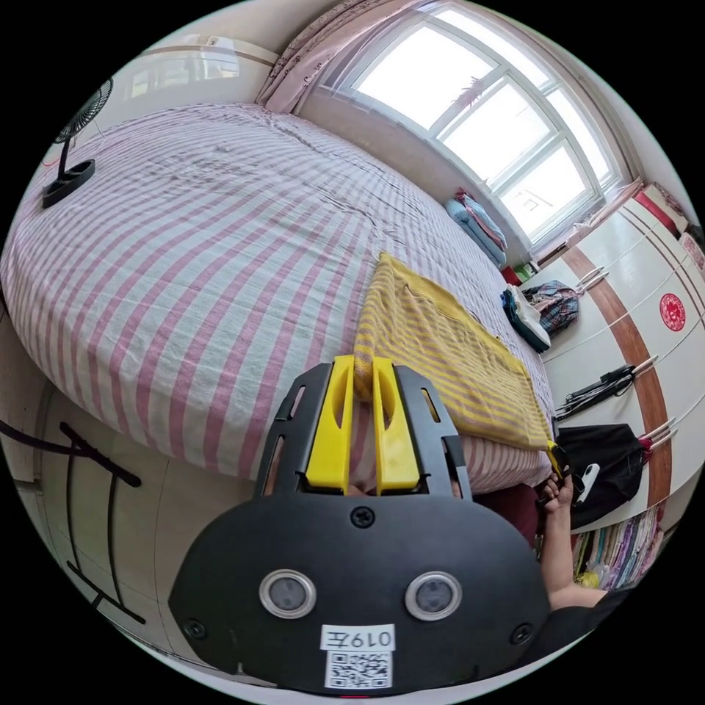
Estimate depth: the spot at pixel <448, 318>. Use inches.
18.8 in
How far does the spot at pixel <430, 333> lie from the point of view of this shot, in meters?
0.383 m
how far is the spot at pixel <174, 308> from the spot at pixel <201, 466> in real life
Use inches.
7.5 in
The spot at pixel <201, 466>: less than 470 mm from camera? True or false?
true
